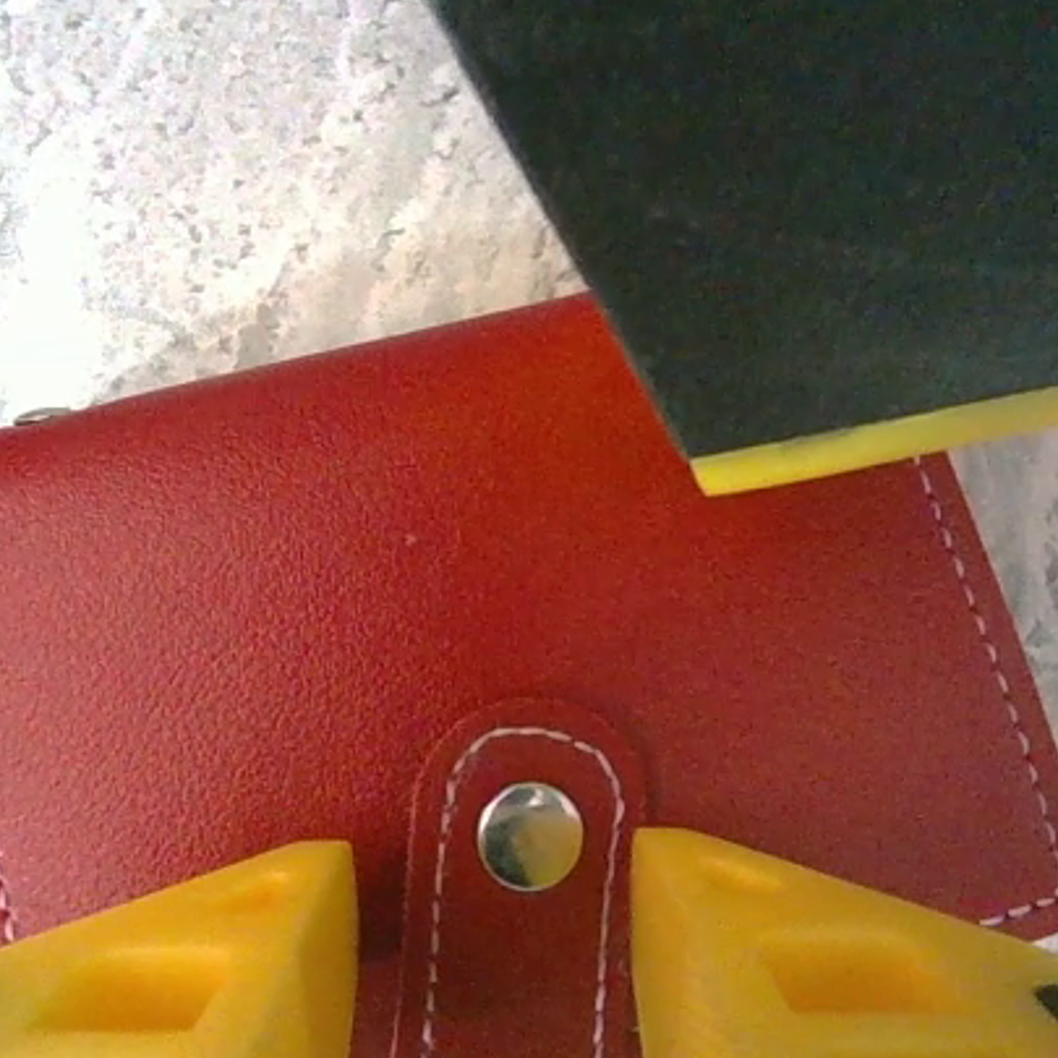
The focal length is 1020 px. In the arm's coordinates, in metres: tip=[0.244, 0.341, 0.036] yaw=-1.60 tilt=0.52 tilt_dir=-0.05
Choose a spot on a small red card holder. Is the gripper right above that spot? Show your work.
Small red card holder: pixel (359, 591)
Spot straight below the gripper: (492, 873)
Gap right in the picture ≈ -0.013 m
Gap up in the picture ≈ 0.026 m
Picture right, in the arm's axes = (cos(yaw), sin(yaw)) = (cos(-1.60), sin(-1.60)) = (-0.029, -1.000)
Picture up, in the arm's axes = (-sin(yaw), cos(yaw)) = (1.000, -0.029)
Move = gap right · picture right + gap up · picture up = -0.013 · (-0.029, -1.000) + 0.026 · (1.000, -0.029) = (0.026, 0.012) m
Target = tip + move = (0.244, 0.341) + (0.026, 0.012) = (0.270, 0.353) m
Length of the move = √(0.026² + 0.012²) = 0.029 m
Lined up (within 0.02 m)? 0.029 ≥ 0.02, so no
